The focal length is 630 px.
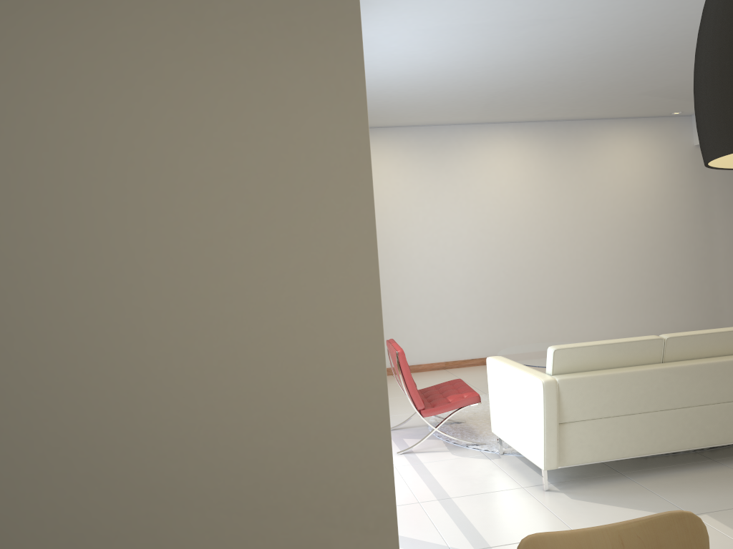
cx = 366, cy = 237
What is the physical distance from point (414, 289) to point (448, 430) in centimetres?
289

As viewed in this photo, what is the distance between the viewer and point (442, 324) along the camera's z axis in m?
8.24

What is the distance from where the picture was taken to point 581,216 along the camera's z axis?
8.62 metres

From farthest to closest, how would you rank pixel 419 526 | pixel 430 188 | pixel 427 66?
pixel 430 188 → pixel 427 66 → pixel 419 526

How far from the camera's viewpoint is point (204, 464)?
2.07 metres

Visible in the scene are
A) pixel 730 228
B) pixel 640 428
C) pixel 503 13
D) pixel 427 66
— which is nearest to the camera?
pixel 640 428

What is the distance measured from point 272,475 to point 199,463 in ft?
0.79

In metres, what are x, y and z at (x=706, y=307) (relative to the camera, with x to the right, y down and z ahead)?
(4.77, 0.99, 8.90)

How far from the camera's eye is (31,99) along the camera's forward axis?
6.61ft

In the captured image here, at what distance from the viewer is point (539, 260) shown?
850cm

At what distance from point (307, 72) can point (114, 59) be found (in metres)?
0.63

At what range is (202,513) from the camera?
206 centimetres

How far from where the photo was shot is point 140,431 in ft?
6.69

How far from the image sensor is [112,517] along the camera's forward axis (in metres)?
2.02

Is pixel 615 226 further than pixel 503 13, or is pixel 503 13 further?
pixel 615 226

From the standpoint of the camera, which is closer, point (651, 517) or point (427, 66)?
point (651, 517)

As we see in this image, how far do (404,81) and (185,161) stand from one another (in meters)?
4.25

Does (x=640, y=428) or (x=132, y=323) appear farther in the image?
(x=640, y=428)

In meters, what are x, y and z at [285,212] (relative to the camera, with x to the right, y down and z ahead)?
(-0.27, -0.08, 2.14)

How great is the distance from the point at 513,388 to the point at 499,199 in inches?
174

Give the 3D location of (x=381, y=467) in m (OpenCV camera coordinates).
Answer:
(0.05, 0.79, 2.17)

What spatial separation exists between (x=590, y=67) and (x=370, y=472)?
501cm

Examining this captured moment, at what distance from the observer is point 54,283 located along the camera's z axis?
201 cm
